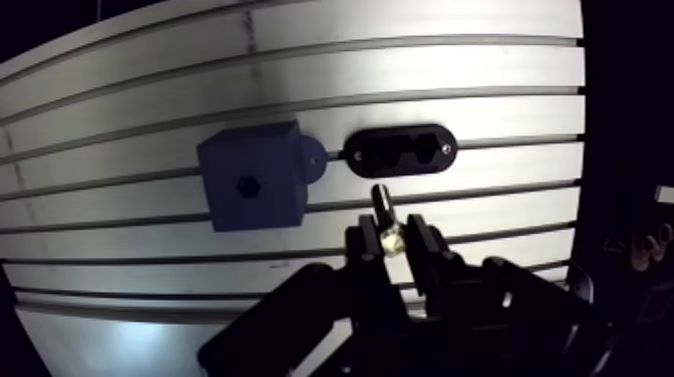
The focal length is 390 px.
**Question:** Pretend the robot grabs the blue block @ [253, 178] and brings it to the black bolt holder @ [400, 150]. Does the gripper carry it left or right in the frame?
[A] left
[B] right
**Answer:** B

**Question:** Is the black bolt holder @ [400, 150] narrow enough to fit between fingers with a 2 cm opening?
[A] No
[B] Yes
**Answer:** A

